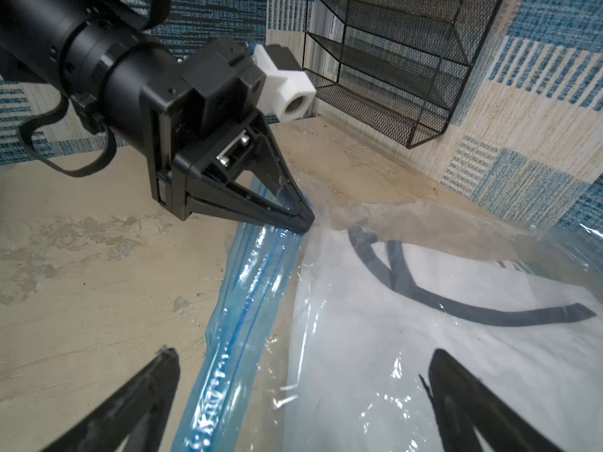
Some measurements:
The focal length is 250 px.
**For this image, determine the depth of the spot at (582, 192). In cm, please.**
Approx. 39.2 centimetres.

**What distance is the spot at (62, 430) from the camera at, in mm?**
Approx. 193 millimetres.

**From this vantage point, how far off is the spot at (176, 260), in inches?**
Approx. 12.5 inches.

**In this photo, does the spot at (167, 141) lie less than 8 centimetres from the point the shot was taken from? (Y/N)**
N.

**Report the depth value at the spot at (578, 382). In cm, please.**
Approx. 20.8 centimetres.

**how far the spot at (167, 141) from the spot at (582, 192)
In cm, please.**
Approx. 57.5 centimetres.

